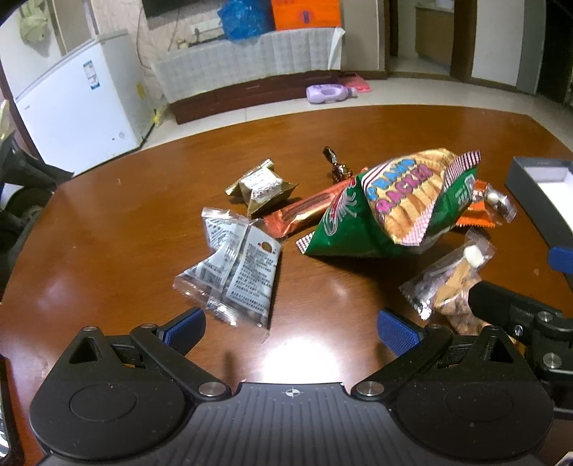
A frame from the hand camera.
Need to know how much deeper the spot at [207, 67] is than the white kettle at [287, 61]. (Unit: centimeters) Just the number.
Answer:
no white kettle in this image
Find a grey packet. Give the pixel, then the depth in centimeters.
Answer:
[238, 265], 19.7 centimetres
Is a green bag visible?
Answer:
yes
